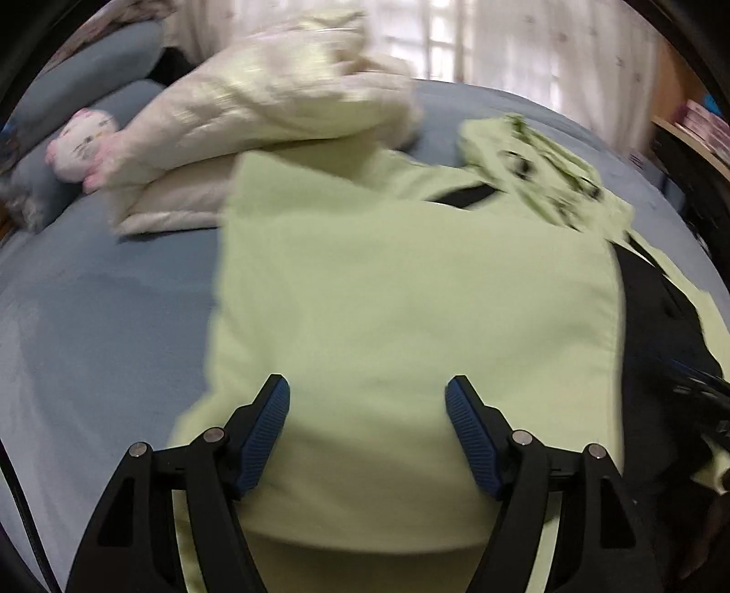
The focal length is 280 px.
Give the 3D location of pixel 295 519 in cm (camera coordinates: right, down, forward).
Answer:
(-2.5, 7.7, 8.0)

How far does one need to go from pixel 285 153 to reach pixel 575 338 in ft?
0.69

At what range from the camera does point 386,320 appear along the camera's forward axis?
0.13m

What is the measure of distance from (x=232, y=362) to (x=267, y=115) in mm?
141

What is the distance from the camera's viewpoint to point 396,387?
0.11m

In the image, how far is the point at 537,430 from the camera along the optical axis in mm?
98

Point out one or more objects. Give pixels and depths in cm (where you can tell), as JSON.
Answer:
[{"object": "shelf", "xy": [696, 148]}, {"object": "blue bed", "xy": [100, 319]}, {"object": "cream quilted garment", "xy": [256, 119], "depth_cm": 13.3}, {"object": "light green jacket", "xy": [410, 310], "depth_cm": 13.2}]

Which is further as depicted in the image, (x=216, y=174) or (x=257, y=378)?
(x=216, y=174)

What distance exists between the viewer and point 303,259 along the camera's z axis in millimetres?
148

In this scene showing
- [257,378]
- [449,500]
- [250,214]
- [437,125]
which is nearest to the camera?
[449,500]

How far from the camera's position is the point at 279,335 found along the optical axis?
0.408 feet

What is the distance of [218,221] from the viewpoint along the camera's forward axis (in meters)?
0.19

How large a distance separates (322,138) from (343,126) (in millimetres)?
19

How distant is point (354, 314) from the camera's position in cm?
13.1

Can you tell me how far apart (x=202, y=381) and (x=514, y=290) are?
169mm

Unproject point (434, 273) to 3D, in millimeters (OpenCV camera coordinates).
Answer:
(37, -20, 146)

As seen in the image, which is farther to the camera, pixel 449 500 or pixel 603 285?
pixel 603 285

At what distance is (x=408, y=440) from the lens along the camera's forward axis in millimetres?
98
